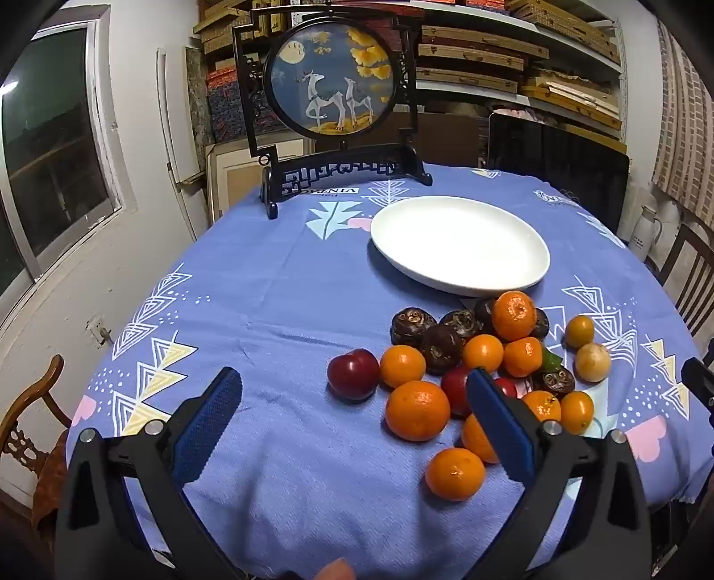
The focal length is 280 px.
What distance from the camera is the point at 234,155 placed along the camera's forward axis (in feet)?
4.08

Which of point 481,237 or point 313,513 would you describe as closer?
point 313,513

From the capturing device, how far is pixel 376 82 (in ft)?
1.59

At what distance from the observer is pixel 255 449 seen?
6.82 inches

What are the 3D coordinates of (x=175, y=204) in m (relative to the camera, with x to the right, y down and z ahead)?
(-0.960, -0.485, 1.199)

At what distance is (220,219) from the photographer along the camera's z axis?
526mm

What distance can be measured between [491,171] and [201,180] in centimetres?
152.4

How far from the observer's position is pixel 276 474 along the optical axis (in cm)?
15.7

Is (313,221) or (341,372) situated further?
(313,221)

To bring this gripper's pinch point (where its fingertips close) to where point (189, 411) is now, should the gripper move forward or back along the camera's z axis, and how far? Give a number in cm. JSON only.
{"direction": "back", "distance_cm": 5.8}

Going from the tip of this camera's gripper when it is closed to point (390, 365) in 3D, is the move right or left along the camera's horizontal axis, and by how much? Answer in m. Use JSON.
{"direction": "right", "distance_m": 0.029}

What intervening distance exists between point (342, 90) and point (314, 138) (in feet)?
0.42

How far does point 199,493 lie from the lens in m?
0.14

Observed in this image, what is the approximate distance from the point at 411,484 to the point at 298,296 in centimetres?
23.2

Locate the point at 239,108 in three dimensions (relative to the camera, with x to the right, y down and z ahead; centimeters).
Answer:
(-65.3, -106.2, 120.9)

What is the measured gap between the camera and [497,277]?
0.32 metres

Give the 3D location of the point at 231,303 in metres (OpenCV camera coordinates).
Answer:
(-0.148, 0.011, 0.309)

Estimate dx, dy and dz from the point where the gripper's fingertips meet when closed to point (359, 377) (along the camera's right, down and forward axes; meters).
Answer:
(0.005, 0.027, 0.064)

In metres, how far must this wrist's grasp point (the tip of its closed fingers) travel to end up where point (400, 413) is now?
0.07

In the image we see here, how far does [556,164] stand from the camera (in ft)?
3.33

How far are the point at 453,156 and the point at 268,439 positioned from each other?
142.2 centimetres

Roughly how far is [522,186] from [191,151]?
63.20 inches

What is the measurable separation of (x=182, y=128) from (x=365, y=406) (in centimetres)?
163.9

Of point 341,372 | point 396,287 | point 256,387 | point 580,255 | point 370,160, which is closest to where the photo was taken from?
point 341,372

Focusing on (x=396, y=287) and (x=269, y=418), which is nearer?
(x=269, y=418)

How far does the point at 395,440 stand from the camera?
180mm

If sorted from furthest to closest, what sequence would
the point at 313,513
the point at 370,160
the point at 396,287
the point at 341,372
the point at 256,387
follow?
the point at 370,160
the point at 396,287
the point at 256,387
the point at 341,372
the point at 313,513
